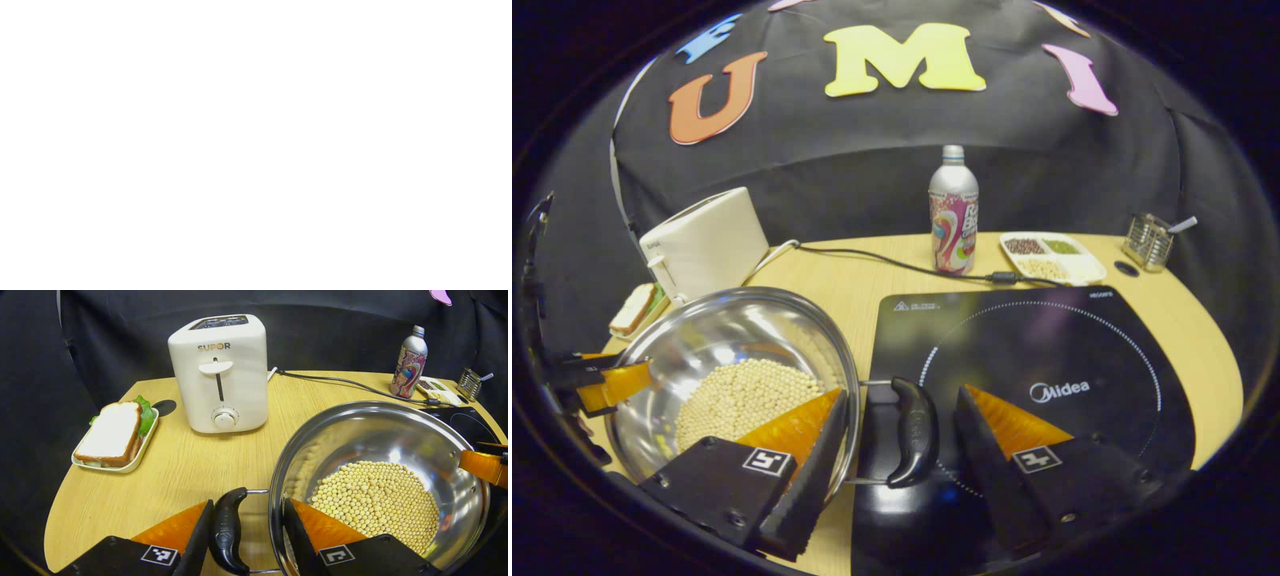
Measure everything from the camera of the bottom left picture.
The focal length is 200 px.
The distance separating the sandwich near <111, 433> and the white toaster near <221, 372> is roughly 18.2 cm.
The white toaster near <221, 372> has a depth from the camera of 19.8 cm.
Between the steel pot near <383, 454> and the surface at <315, 440>, the distance is 11.0 cm.
By my estimate, the surface at <296, 343> is 46.8 cm from the camera.
Checking the surface at <237, 519> against the surface at <256, 439>, the farther from the camera turns out to be the surface at <256, 439>.
Between the surface at <147, 536> and the surface at <296, 343>, the distance is 54.3 cm.
Looking through the camera, the sandwich near <111, 433> is about 21.9 cm away.
Seen from the camera, the steel pot near <383, 454> lies at a depth of 20.6 cm.
